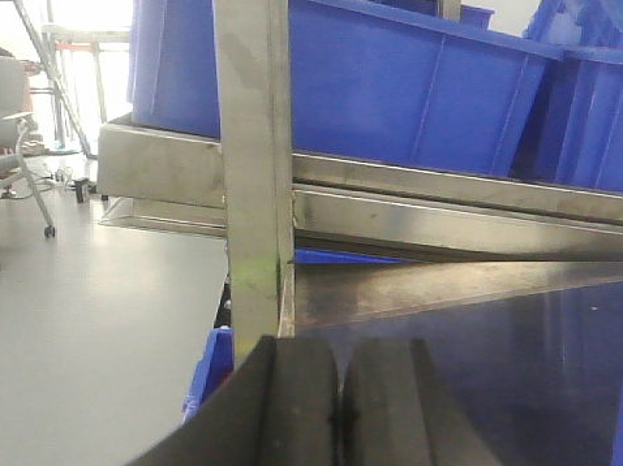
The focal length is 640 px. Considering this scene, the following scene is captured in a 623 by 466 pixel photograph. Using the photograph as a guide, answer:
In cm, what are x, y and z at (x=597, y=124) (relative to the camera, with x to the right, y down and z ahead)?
(30.1, -11.5, 67.8)

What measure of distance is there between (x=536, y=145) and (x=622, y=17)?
0.163m

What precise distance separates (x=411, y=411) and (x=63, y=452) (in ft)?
5.181

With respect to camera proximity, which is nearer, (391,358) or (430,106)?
(391,358)

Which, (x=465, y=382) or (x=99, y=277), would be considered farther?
(x=99, y=277)

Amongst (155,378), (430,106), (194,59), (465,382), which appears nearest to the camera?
(465,382)

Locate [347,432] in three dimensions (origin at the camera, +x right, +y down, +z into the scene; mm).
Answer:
(5, 27, 89)

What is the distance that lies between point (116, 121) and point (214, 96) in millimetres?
100

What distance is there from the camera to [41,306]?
2.218m

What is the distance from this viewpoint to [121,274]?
2.483 metres

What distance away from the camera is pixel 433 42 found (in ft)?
2.249

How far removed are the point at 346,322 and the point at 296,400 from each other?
1.306ft

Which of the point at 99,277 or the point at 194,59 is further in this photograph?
the point at 99,277

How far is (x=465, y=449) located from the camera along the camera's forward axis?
0.082m

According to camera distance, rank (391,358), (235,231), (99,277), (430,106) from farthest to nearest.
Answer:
(99,277)
(430,106)
(235,231)
(391,358)

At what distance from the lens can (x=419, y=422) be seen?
3.41 inches

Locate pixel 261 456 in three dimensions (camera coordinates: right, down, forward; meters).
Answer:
(-0.006, 0.027, 0.079)

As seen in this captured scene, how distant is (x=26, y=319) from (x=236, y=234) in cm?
177.4

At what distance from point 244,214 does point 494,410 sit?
303 millimetres

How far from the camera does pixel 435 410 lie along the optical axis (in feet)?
0.295

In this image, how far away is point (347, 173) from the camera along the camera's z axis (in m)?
0.642

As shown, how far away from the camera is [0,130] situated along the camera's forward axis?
2714 millimetres

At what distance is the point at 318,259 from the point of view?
633 mm
